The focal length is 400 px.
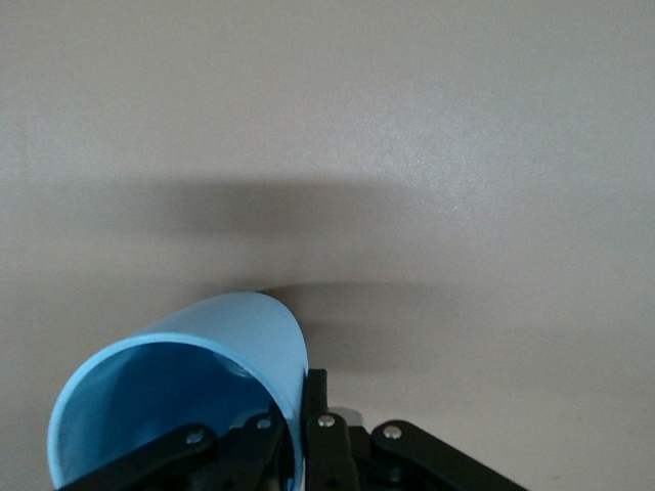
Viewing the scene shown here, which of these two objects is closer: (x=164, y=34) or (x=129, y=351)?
(x=129, y=351)

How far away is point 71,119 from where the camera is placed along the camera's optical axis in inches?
8.28

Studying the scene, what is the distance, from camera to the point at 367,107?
200 mm

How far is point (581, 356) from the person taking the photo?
212 mm

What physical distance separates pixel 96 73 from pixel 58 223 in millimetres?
85

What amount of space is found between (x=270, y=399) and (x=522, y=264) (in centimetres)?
15.0

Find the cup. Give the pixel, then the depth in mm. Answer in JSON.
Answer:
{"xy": [184, 394], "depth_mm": 187}

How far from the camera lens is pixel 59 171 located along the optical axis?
21.5 centimetres

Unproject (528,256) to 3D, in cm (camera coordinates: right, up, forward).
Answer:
(10.4, -0.5, 20.6)

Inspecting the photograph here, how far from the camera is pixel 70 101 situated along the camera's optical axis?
20.9 centimetres

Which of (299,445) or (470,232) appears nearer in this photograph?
(299,445)

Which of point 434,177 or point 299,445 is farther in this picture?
point 434,177

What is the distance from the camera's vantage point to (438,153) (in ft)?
0.661

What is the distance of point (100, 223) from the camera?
8.58 inches

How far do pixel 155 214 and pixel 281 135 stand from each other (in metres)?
0.082

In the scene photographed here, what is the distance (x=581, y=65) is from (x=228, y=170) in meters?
0.184

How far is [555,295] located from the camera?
8.20 inches

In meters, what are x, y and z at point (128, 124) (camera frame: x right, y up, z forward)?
(-0.107, 0.065, 0.209)
